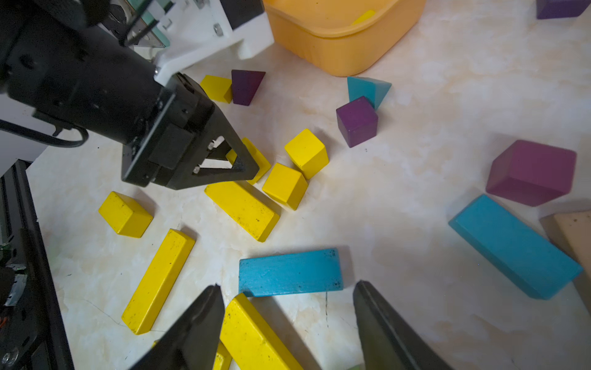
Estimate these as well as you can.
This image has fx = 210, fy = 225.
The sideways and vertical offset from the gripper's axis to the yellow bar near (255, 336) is 2.5 cm to the left and 8.1 cm down.
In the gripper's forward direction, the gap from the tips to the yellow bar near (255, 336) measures 2.7 cm.
